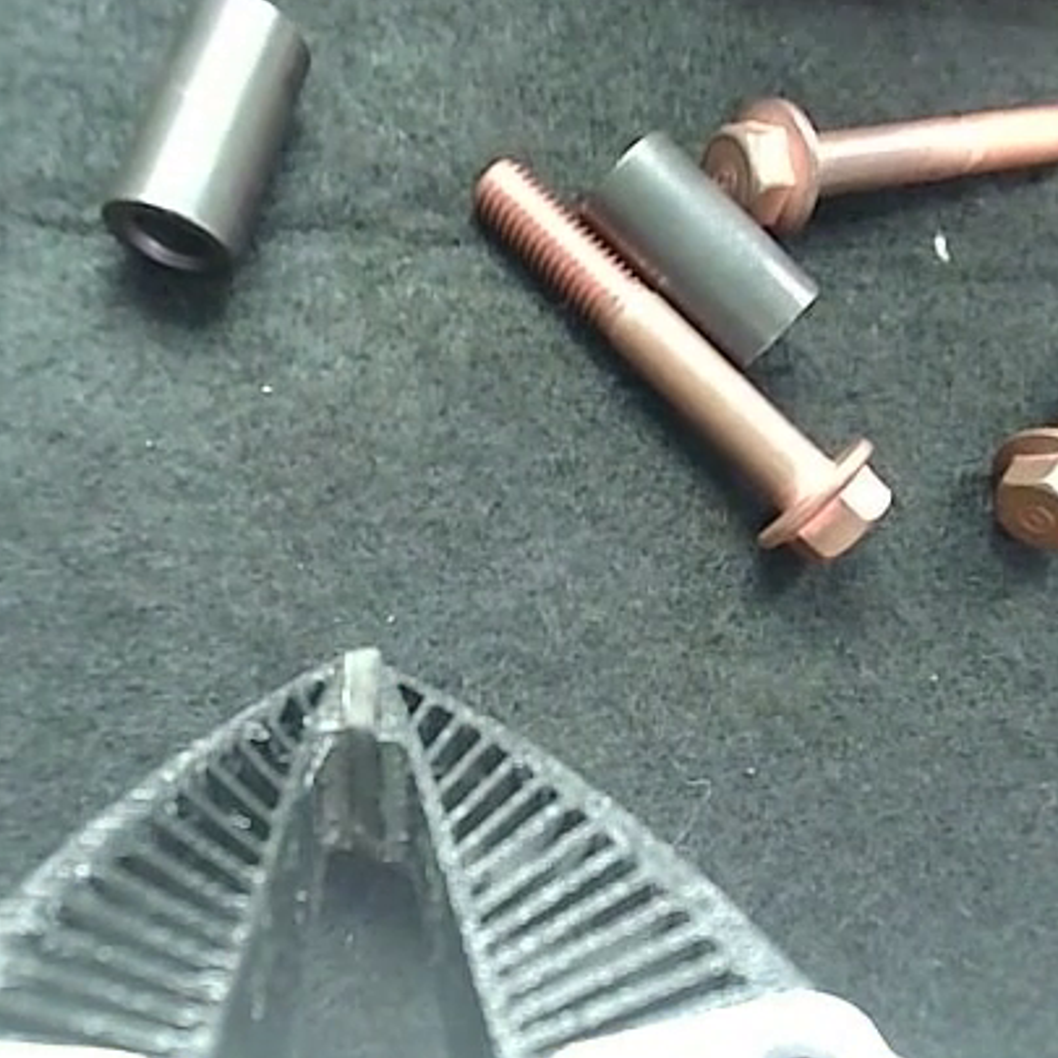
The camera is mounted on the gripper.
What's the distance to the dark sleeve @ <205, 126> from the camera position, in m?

Roughly 0.149 metres.

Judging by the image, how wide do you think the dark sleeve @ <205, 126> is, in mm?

It measures about 18 millimetres.

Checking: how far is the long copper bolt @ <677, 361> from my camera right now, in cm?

It's roughly 16.4 centimetres from the lens.

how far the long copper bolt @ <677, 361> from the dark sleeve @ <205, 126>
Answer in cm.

6.9 centimetres

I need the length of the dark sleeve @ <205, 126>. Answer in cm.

3.7 centimetres.

